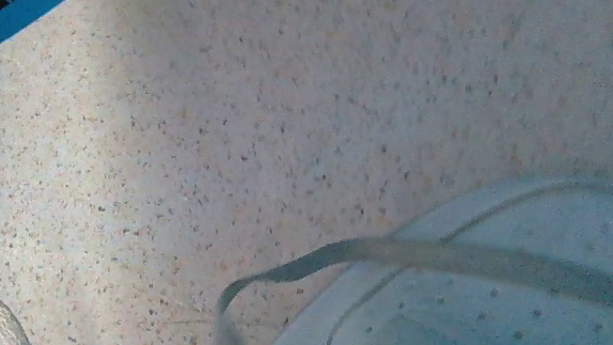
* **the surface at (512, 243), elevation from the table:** 4.7 centimeters
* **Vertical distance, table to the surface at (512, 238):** 4.7 centimeters
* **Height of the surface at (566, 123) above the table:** 0.0 centimeters
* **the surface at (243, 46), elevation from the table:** 0.0 centimeters
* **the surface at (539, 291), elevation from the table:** 5.4 centimeters
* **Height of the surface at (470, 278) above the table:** 5.0 centimeters
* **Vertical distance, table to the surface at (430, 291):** 5.1 centimeters
